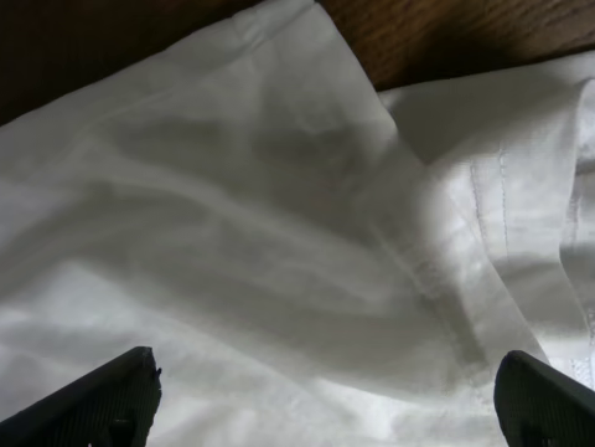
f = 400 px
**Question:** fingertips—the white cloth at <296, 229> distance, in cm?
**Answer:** 5.3 cm

